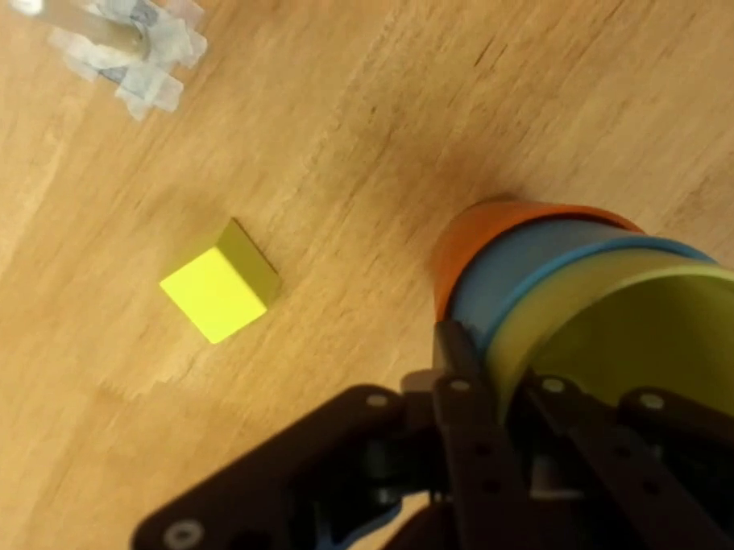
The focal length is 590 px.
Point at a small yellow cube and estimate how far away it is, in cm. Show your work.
Pixel: (213, 295)
Edges: (188, 318), (261, 253)
Size in the image = √((261 − 188)² + (318 − 253)²) = 98 px
Physical size ≈ 4.1 cm
Distance = focal length × physical size / size in the image = 590 × 4.1 / 98 = 24.7 cm
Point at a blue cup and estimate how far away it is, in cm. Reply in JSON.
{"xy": [529, 246], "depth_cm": 16.9}
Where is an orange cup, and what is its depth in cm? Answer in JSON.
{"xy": [468, 241], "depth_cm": 20.2}
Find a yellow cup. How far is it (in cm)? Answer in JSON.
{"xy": [681, 345], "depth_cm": 18.0}
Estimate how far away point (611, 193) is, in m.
0.262
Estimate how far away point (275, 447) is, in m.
0.105
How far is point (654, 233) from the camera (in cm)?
27.2
